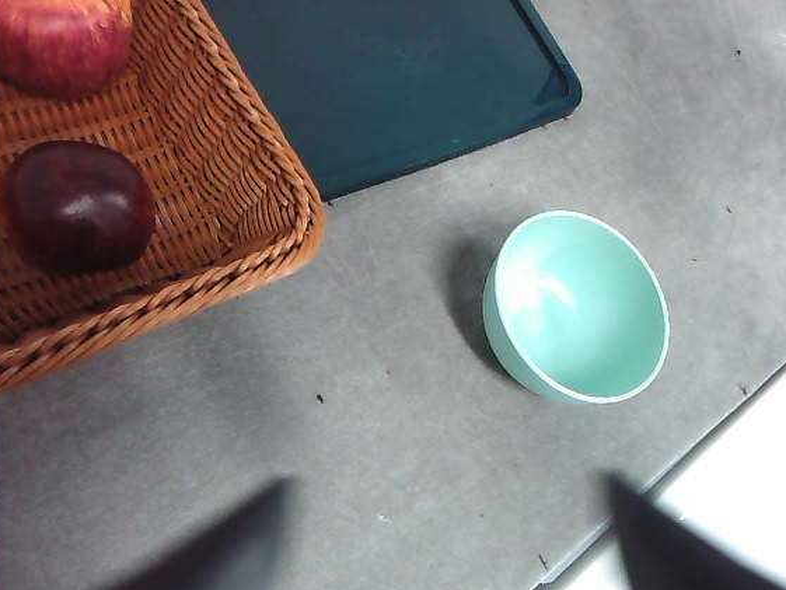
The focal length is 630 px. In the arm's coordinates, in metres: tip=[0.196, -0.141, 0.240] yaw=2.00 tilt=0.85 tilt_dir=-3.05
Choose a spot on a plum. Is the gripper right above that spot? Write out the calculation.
Plum: at (77, 205)
Going straight down, the gripper lands at: (291, 577)
Offset right in the image: about -0.111 m
Offset up in the image: about 0.137 m
Image right, in the arm's axes = (cos(yaw), sin(yaw)) = (cos(2.00), sin(2.00)) = (-0.416, 0.909)
Image up, in the arm's axes = (-sin(yaw), cos(yaw)) = (-0.909, -0.416)
Move = offset right * image right + offset up * image up = -0.111 * (-0.416, 0.909) + 0.137 * (-0.909, -0.416) = (-0.078, -0.158) m
Goal = tip + move = (0.196, -0.141) + (-0.078, -0.158) = (0.118, -0.299) m
Distance to move = sqrt((-0.078)^2 + (-0.158)^2) = 0.176 m
Lined up (within 0.02 m)? 0.176 >= 0.02, so no
